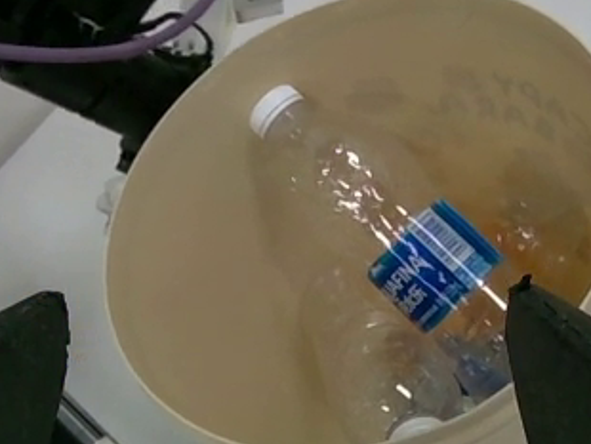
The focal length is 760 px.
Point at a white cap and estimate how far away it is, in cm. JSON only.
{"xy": [281, 96], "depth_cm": 40.3}
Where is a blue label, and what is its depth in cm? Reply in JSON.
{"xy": [437, 262], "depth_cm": 35.4}
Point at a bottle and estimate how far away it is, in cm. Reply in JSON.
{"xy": [349, 199], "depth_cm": 38.6}
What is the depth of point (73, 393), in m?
0.629
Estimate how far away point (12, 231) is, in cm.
78.5
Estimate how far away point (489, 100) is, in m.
0.407
